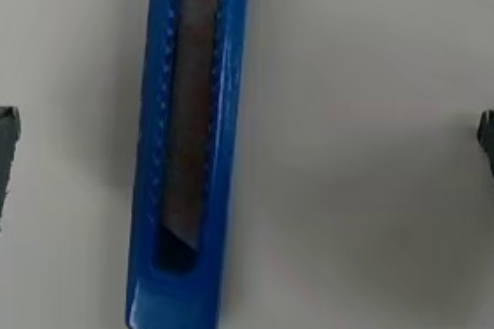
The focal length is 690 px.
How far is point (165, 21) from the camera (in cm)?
11.4
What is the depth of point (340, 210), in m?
0.121
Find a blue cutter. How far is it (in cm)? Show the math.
Location: (156, 300)
Edge pixels: (151, 1), (244, 9)
Span in the image = √((244 − 151)² + (9 − 1)²) = 93 px
True span ≈ 1.5 cm
Depth = focal length × true span ÷ span in the image = 690 × 1.5 ÷ 93 = 11.1 cm
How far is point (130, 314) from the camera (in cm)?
11.5
